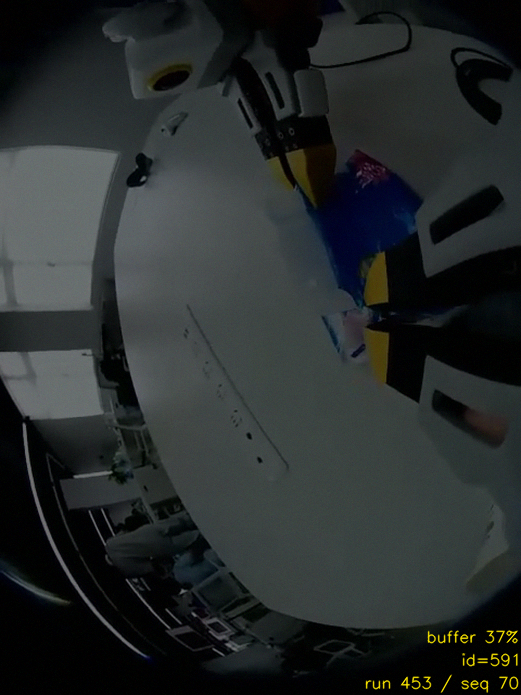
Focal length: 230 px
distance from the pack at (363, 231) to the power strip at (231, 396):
240 millimetres
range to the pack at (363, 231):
132 millimetres
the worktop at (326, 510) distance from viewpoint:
177 millimetres
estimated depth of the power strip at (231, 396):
282 millimetres
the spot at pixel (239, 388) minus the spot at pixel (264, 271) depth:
38 millimetres
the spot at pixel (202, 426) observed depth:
354 millimetres
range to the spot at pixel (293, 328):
207 millimetres
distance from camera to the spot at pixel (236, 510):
302 millimetres
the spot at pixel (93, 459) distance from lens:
3583 millimetres
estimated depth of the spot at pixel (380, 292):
88 millimetres
